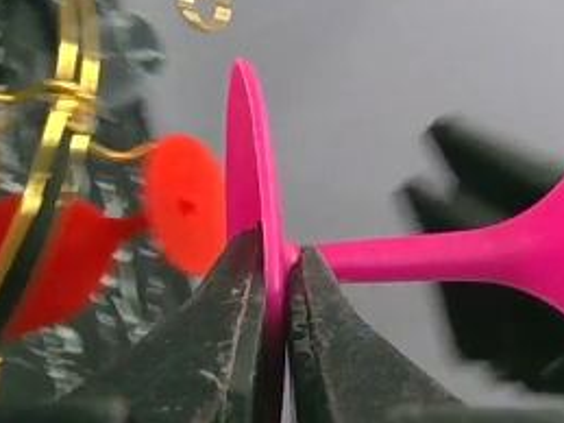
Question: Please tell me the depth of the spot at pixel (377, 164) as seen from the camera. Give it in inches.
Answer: 34.7 in

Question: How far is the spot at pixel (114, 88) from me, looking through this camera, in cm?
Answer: 64.0 cm

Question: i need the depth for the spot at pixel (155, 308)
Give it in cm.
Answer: 86.3 cm

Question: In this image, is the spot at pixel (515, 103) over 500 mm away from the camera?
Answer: Yes

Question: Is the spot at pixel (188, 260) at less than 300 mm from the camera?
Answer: No

